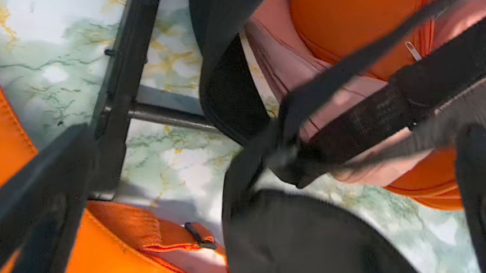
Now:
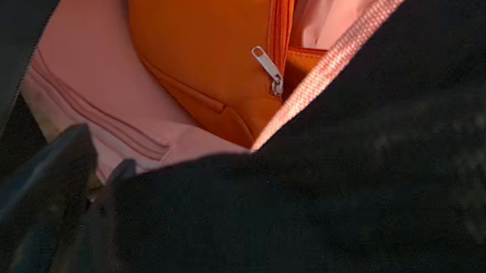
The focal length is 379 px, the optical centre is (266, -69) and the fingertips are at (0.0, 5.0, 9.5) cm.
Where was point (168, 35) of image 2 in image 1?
[326, 23]
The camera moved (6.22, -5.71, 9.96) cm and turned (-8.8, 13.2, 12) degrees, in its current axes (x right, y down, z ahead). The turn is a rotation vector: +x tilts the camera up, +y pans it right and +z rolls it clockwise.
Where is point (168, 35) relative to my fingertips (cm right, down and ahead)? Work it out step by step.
In image 1: (326, 23)
Lens distortion: small
Without the rotation = (326, 23) rotated by (8.8, -13.2, -12) degrees = (249, -42)
Parallax in x = 249 − 168 = 81 px
Pixels from centre = 249 − 266 = -17 px
Depth = (focal length × move right − pixels from centre × move ahead) / parallax = (379 × 6.22 − (-17) × 9.96) / 81 = (2357.38 − (-169.32)) / 81 = 2526.7 / 81 = 31.2 cm
Right of the camera ≈ -8.1 cm
Down from the camera ≈ 8.0 cm
Offset = (right, down, depth) − fingertips = (-8.1, 8.0, 31.2) − (0.0, 5.0, 9.5) = (-8.1, 3.0, 21.7) cm
Is that point where the fingertips would close? no
